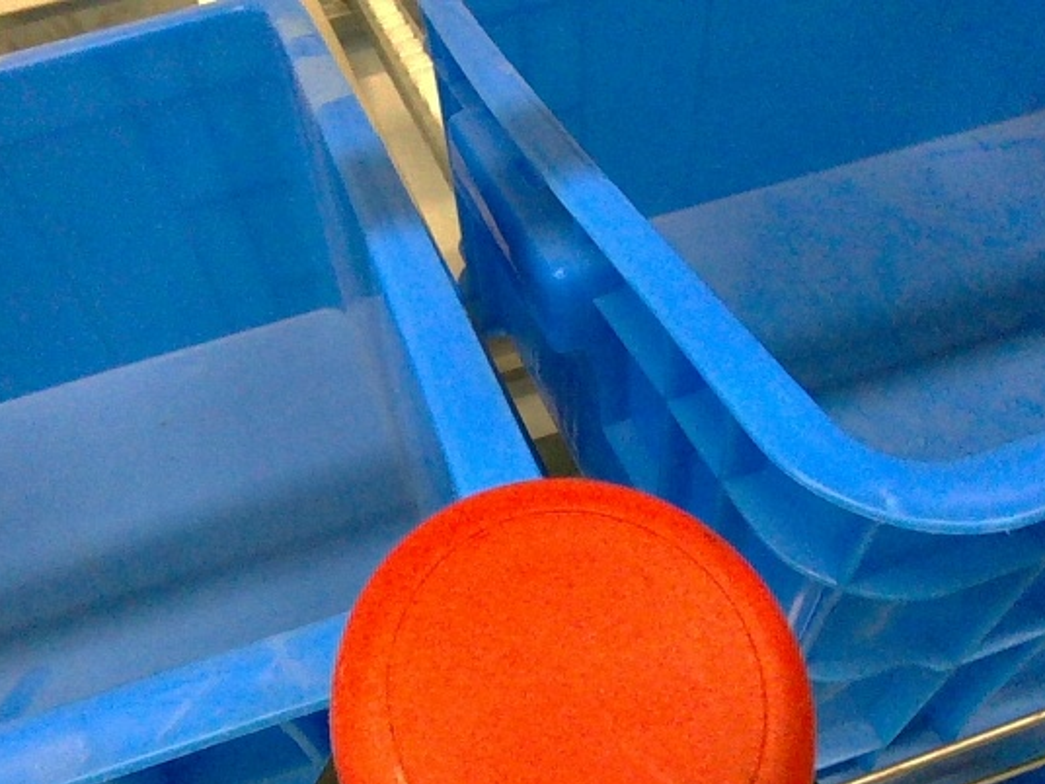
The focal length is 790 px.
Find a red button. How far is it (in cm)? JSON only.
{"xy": [578, 712], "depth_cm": 6.0}
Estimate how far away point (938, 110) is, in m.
0.45
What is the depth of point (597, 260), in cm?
18.9
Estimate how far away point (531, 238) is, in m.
0.21
